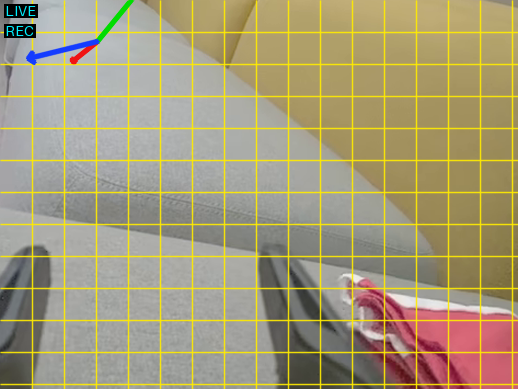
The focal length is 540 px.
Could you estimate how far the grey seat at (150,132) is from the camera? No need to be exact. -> roughly 650 mm
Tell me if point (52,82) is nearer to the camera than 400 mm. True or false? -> false
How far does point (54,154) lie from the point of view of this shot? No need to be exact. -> roughly 563 mm
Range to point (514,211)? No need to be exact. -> roughly 777 mm
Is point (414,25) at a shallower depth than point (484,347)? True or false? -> false
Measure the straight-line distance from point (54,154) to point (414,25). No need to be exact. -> roughly 728 mm
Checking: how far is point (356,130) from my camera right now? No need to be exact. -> roughly 1073 mm
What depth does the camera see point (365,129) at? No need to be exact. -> roughly 1052 mm
